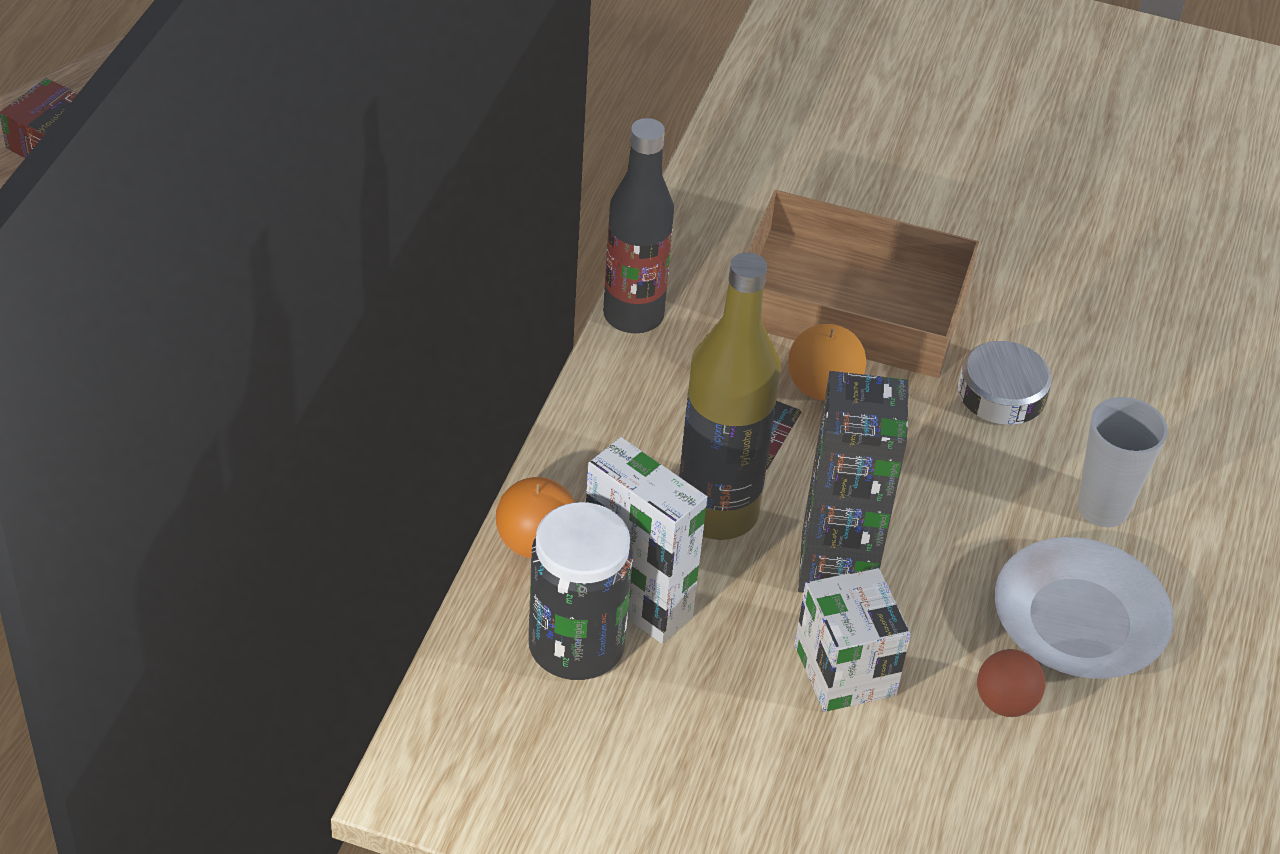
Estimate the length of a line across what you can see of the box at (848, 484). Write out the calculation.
Real span ≈ 7.1 cm
Opposite edges: (811, 478), (895, 492)
Apparent span = √((895 - 811)² + (492 - 478)²) = 85 px
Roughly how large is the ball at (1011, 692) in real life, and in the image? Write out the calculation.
Real span ≈ 5.5 cm
Opposite edges: (1011, 649), (1011, 716)
Apparent span = 716 - 649 = 67 px
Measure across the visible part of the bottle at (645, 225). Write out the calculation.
Real span ≈ 5.8 cm
Opposite edges: (609, 223), (672, 227)
Apparent span = √((672 - 609)² + (227 - 223)²) = 63 px
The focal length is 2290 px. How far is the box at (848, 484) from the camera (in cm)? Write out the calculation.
Distance = focal length · real span / apparent span = 2290 · 7.1 / 85 = 191.3 cm
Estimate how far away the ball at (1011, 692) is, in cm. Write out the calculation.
Distance = focal length · real span / apparent span = 2290 · 5.5 / 67 = 188.0 cm
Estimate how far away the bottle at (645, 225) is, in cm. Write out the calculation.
Distance = focal length · real span / apparent span = 2290 · 5.8 / 63 = 210.8 cm
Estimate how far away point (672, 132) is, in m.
3.815
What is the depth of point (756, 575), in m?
2.020
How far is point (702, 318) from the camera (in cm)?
223.5
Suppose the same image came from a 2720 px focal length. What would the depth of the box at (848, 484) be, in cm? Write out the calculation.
Distance = focal length · real span / apparent span = 2720 · 7.1 / 85 = 227.2 cm
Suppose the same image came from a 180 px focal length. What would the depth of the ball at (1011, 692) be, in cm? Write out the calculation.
Distance = focal length · real span / apparent span = 180 · 5.5 / 67 = 14.8 cm
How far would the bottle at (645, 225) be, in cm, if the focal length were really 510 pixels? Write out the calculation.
Distance = focal length · real span / apparent span = 510 · 5.8 / 63 = 47.0 cm
